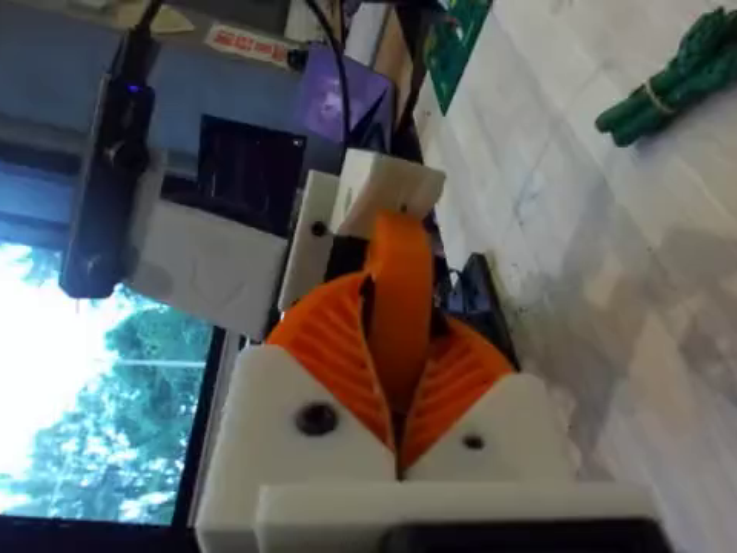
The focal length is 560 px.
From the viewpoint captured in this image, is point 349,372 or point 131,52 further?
point 131,52

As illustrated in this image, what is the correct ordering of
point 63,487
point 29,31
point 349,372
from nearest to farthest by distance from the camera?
point 349,372, point 29,31, point 63,487

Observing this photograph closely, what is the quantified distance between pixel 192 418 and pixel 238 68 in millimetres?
2162

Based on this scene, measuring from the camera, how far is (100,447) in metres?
3.431

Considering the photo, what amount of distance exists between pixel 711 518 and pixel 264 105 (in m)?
3.082

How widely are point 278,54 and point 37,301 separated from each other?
1.973m

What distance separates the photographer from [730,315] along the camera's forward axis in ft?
0.823

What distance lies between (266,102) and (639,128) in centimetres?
295.1

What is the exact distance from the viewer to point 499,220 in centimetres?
51.1

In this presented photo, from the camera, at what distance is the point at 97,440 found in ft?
11.292

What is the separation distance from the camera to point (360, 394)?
160 millimetres

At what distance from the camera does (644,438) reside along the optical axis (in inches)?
11.42

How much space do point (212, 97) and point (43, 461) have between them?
2293 millimetres

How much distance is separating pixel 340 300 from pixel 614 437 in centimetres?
21.6

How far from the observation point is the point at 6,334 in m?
3.259

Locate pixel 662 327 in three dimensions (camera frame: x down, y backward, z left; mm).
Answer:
(27, -291, -155)

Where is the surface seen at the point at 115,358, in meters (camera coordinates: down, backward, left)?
(0.502, -3.506, 1.542)

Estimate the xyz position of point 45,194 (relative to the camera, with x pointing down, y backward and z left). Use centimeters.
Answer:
(-44.7, -310.7, 175.0)

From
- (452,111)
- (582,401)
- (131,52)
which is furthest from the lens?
(452,111)

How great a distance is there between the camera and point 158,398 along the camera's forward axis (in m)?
3.597

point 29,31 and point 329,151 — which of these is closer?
point 329,151

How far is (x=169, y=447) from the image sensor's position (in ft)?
11.721

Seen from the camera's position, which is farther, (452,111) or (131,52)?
(452,111)
